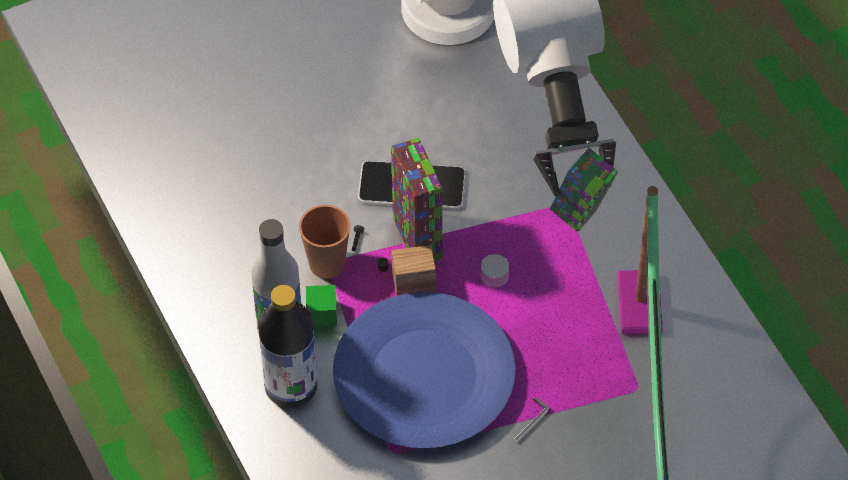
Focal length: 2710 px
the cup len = 0.3 ft.
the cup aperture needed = 0.2 ft.
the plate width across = 0.8 ft.
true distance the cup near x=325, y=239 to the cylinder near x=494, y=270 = 0.8 ft.
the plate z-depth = 11.5 ft.
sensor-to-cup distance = 11.8 ft.
